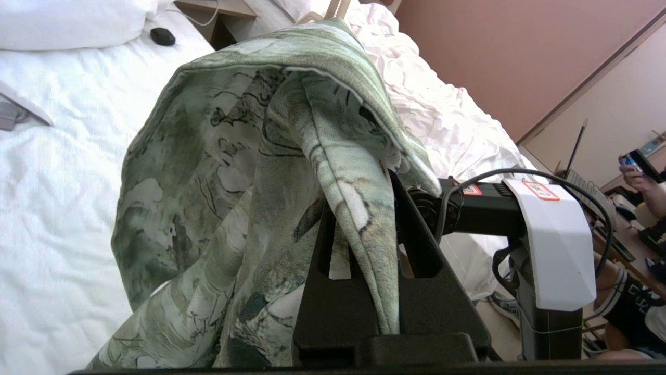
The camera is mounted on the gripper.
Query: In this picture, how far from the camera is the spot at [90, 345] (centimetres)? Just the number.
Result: 43.7
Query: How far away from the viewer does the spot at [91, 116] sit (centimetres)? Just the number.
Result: 68.3
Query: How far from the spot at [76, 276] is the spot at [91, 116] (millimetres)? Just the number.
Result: 360
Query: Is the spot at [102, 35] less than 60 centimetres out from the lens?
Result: No
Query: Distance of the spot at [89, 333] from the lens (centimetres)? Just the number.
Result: 44.4
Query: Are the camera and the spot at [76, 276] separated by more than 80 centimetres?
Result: No
